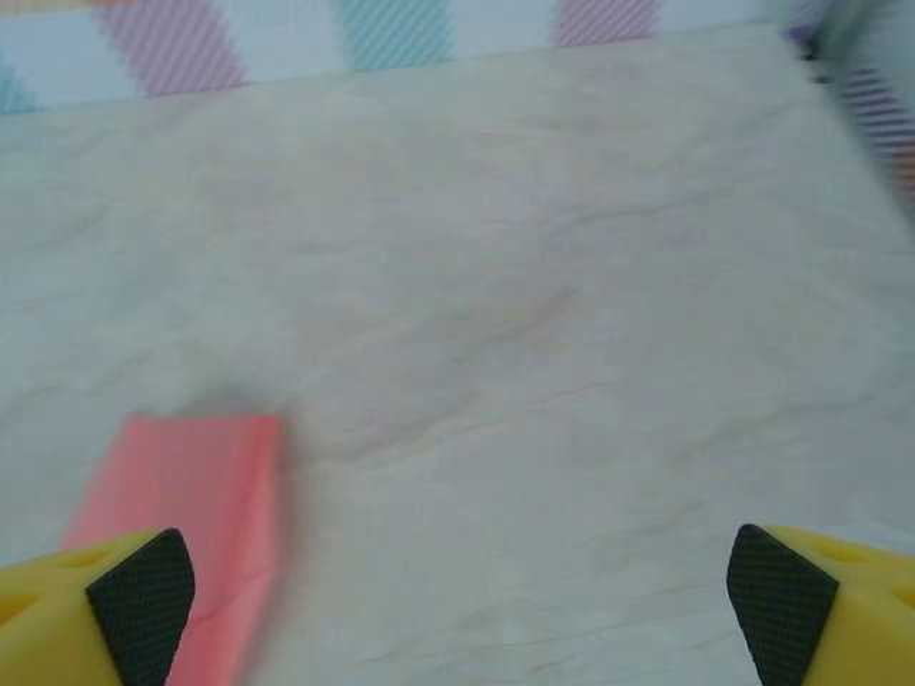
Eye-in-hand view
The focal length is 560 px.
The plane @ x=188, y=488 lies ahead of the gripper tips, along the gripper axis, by 17.9 centimetres.
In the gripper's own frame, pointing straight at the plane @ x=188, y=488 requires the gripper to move down.
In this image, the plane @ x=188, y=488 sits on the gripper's left.
